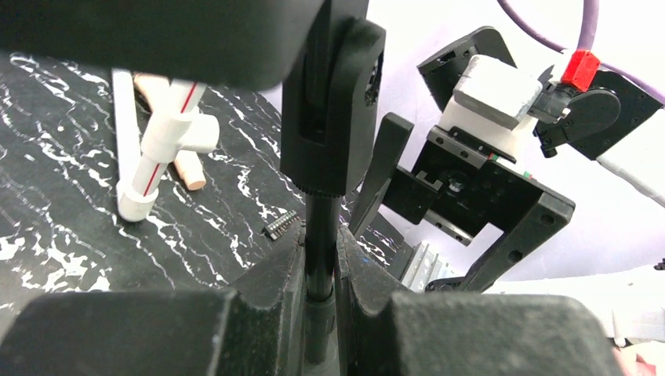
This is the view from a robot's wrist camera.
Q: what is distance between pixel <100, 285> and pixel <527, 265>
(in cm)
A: 69.7 cm.
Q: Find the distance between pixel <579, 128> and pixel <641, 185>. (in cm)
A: 8.6 cm.
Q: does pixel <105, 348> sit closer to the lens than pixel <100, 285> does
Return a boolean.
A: True
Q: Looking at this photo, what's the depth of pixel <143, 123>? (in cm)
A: 49.4 cm.
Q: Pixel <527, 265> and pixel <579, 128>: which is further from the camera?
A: Pixel <527, 265>.
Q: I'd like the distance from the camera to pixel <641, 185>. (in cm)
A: 27.8 cm.
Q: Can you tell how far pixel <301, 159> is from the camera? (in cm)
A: 8.5 cm.
